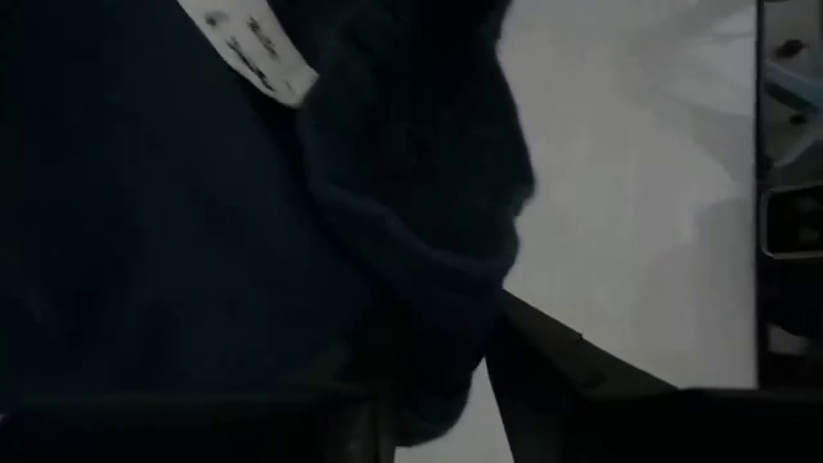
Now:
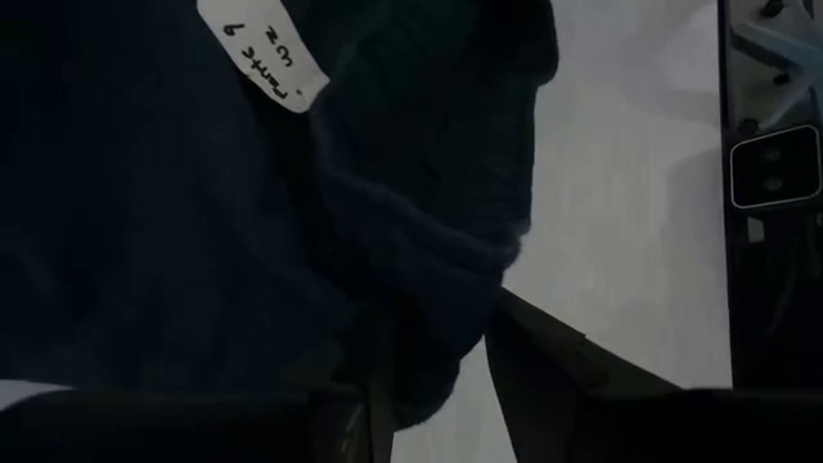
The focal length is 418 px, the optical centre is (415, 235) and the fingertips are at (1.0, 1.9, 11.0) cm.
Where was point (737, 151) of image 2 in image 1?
[771, 196]
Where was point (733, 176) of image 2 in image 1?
[766, 222]
